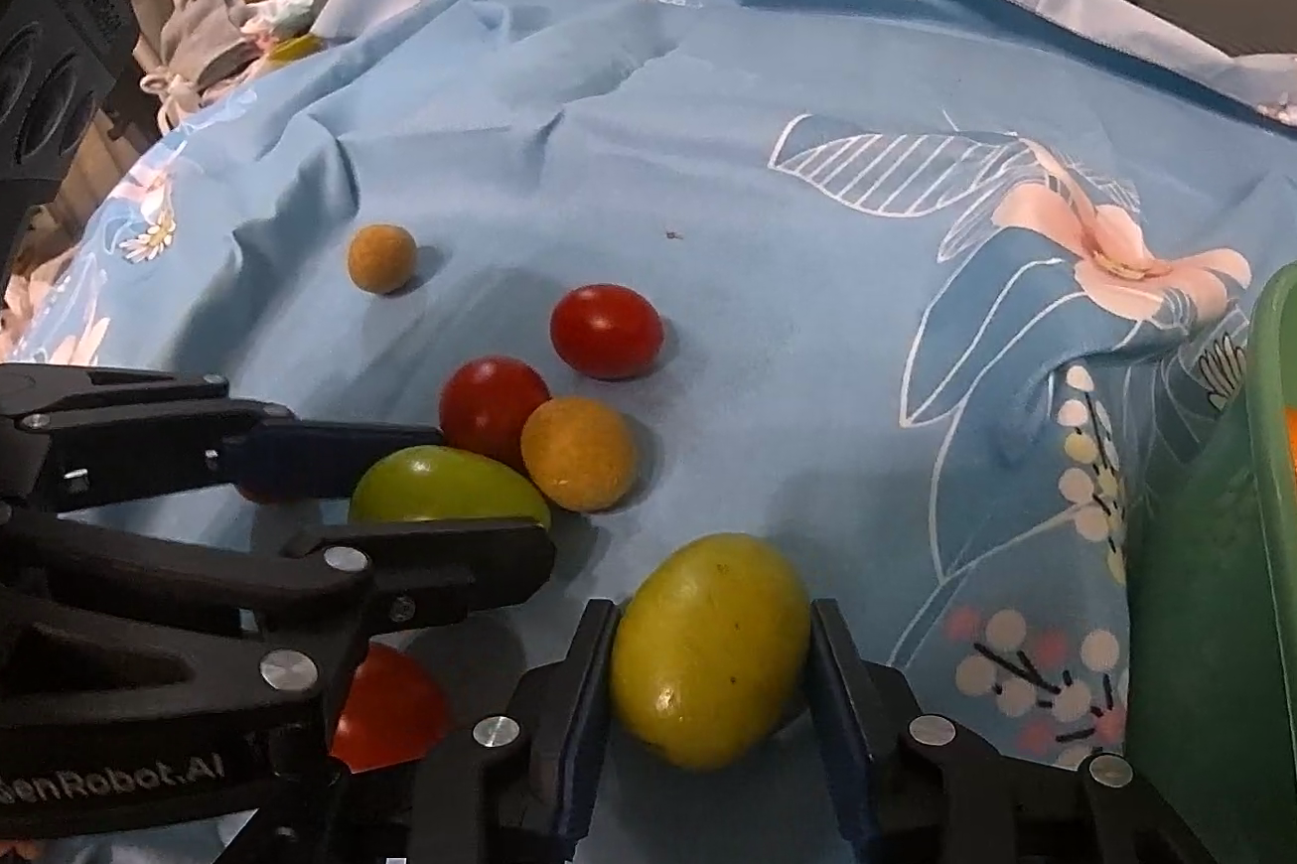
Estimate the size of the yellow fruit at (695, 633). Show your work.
Real span ≈ 3.5 cm
Edges: (643, 581), (784, 722)
Span in the image = √((784 − 643)² + (722 − 581)²) = 199 px
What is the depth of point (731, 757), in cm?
9.2
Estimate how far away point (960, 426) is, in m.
0.15
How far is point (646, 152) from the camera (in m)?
0.20
